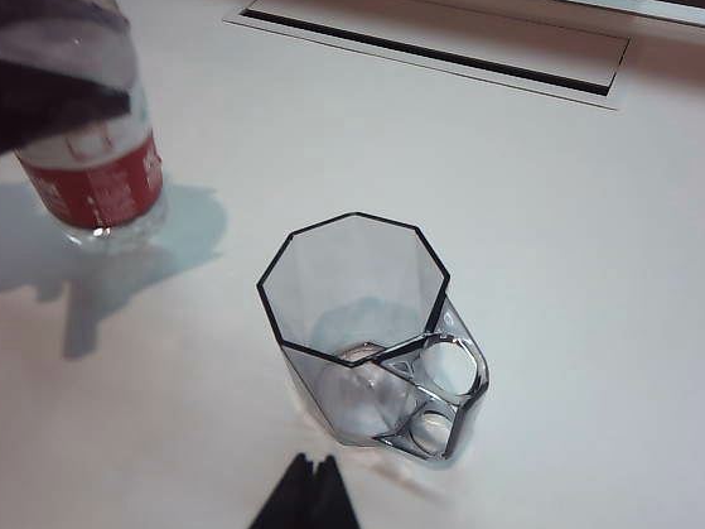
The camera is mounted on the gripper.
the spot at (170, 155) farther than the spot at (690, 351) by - 14.3 cm
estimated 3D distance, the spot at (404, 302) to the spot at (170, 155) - 26.3 cm
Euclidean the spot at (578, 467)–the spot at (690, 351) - 10.1 cm
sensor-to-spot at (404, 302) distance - 29.7 cm
